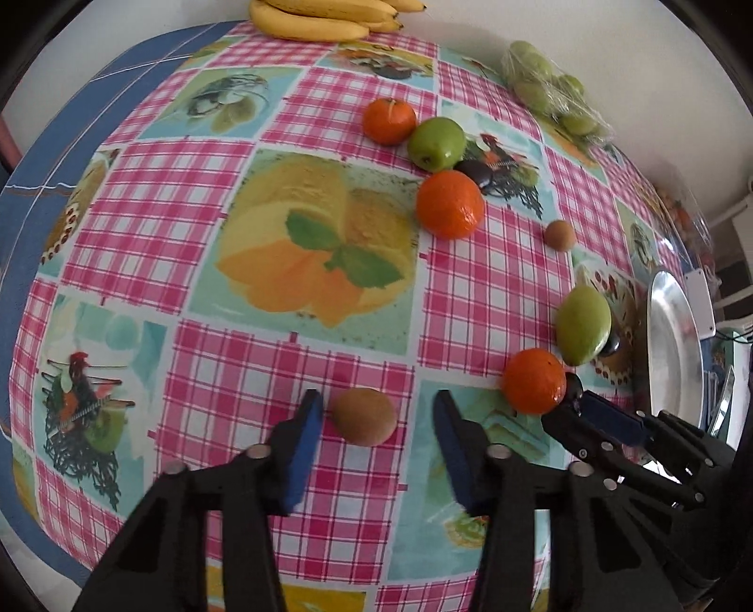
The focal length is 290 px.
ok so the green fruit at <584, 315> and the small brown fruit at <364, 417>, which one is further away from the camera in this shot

The green fruit.

